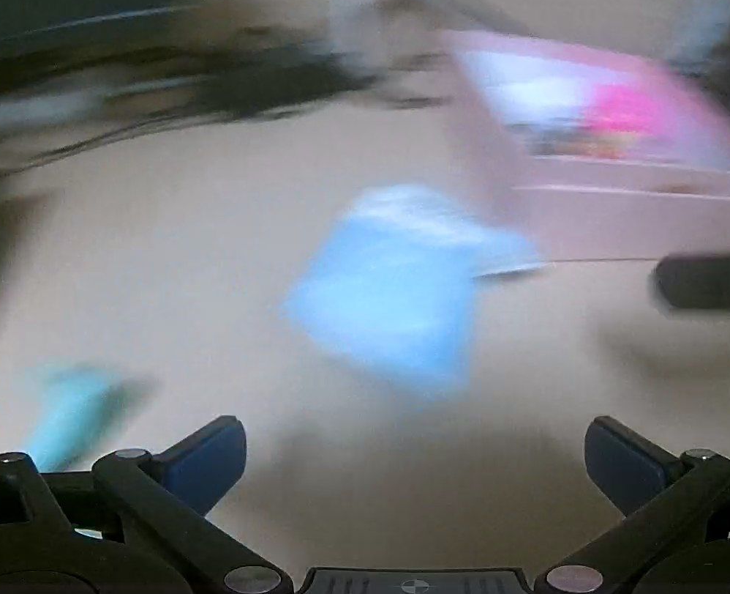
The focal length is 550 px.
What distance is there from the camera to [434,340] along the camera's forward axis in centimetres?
23.0

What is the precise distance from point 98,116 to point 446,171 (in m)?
0.276

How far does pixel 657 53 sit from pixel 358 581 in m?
0.603

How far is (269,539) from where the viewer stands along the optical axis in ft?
0.585

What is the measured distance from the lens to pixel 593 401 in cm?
22.9

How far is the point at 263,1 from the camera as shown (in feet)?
1.368

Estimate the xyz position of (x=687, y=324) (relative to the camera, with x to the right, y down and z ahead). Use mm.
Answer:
(178, 16, 267)

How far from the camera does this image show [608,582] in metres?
0.057

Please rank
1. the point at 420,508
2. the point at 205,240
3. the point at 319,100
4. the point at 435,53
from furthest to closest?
the point at 435,53, the point at 319,100, the point at 205,240, the point at 420,508

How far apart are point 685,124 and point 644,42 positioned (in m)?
0.163

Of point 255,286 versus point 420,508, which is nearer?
point 420,508

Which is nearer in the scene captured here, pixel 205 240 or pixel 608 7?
pixel 205 240

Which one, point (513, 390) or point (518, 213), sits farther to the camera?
point (518, 213)

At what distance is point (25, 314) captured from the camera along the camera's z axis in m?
0.242

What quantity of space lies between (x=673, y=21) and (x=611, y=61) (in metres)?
0.151

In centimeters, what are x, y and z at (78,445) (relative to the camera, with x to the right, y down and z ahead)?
(-11.5, 5.9, 19.2)

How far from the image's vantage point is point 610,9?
0.450 meters

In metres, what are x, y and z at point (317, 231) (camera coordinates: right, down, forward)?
(-0.026, -0.036, 0.301)

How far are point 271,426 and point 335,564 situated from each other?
0.062 meters

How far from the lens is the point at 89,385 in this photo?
193 millimetres

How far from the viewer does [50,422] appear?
0.181 m

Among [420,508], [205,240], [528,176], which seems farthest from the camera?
[205,240]

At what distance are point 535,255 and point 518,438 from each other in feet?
0.383
